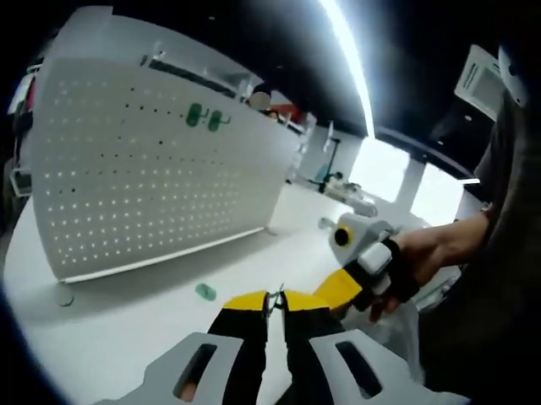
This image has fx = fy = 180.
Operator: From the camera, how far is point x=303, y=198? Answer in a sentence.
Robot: Point x=303, y=198 is at a depth of 146.6 cm.
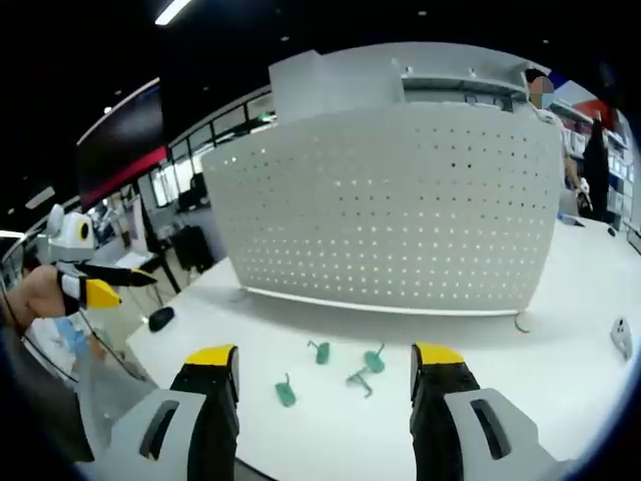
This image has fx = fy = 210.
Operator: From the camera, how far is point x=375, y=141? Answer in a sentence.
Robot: Point x=375, y=141 is at a depth of 27.5 cm.
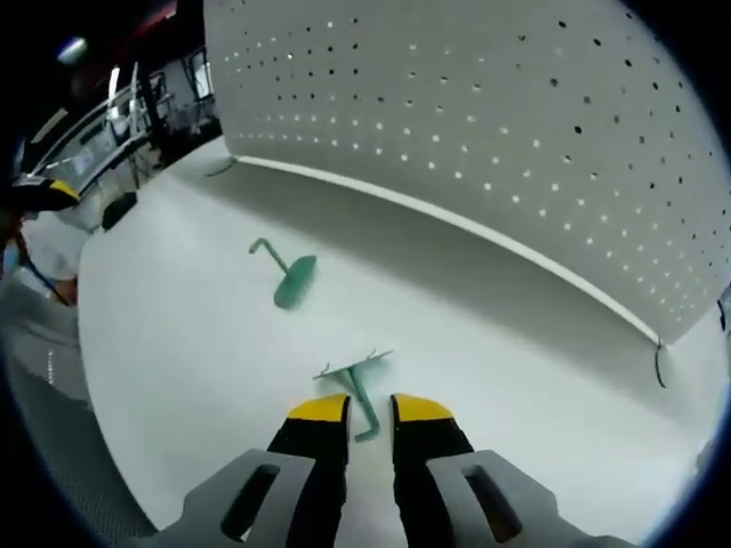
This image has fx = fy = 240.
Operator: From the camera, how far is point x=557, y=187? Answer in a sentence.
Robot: Point x=557, y=187 is at a depth of 13.2 cm.
